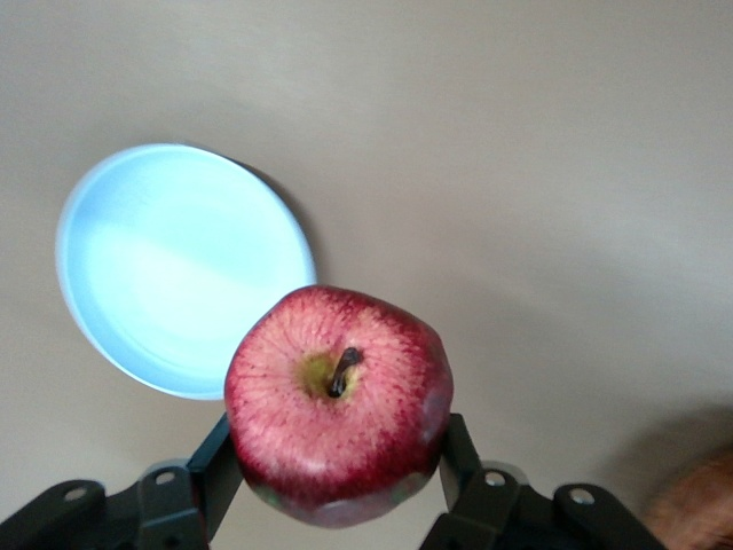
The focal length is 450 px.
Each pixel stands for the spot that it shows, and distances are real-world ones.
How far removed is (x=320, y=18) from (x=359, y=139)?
82 mm

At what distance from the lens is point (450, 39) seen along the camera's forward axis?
0.965ft

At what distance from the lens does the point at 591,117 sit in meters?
0.300

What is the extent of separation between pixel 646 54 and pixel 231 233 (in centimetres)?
31.1

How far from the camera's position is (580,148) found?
1.004 feet

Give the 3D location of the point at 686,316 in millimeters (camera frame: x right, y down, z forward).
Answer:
(240, 28, 333)

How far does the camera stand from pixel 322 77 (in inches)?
12.08

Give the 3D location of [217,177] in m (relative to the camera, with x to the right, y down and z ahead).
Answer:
(-0.112, -0.075, 0.323)

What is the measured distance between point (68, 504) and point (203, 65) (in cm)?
29.7

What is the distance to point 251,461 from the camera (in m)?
0.123

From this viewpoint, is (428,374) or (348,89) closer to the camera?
(428,374)

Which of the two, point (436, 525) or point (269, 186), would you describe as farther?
point (269, 186)

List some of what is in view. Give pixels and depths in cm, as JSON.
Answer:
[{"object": "blue plate", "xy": [172, 264], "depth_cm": 34.9}, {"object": "apple", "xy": [339, 401], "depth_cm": 12.5}]

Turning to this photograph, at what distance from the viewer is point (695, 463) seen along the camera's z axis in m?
0.368

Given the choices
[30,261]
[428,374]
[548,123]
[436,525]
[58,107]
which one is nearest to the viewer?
[436,525]

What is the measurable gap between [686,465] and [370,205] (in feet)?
1.118

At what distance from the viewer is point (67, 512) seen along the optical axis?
97mm

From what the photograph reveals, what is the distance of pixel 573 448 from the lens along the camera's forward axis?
1.223 feet
